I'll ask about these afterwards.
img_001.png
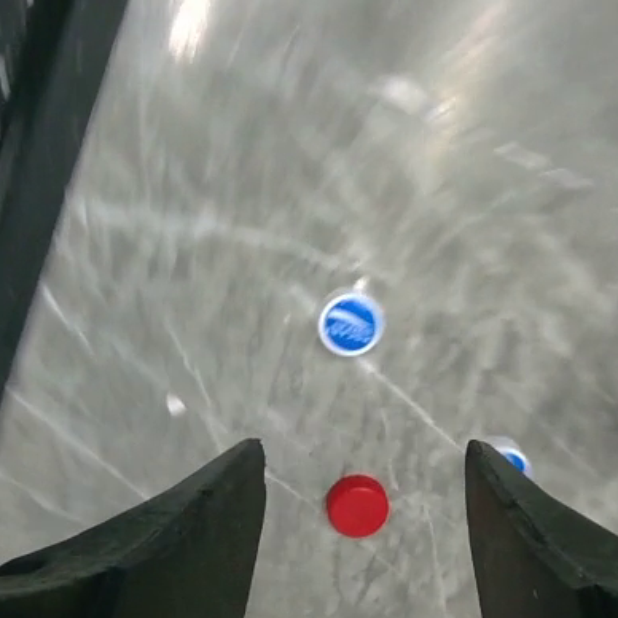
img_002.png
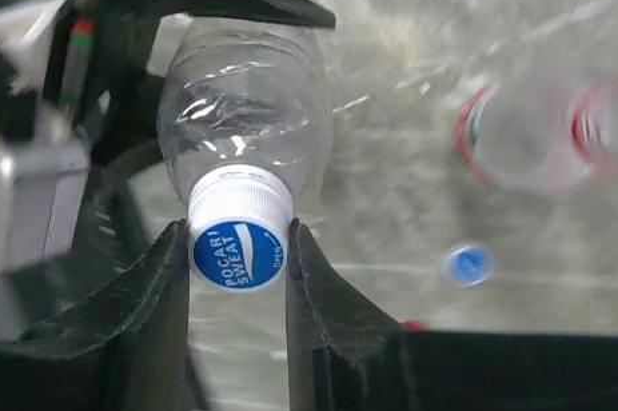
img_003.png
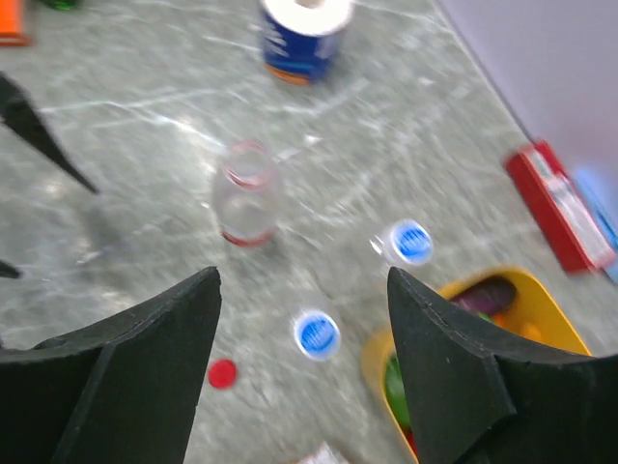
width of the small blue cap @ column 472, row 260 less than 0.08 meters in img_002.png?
Yes.
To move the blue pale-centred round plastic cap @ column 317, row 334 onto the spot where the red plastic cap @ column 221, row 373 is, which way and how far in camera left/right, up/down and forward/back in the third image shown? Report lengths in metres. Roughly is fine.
Left: 0.11 meters / down: 0.09 meters / forward: 0.17 meters.
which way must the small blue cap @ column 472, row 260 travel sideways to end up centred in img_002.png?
Left.
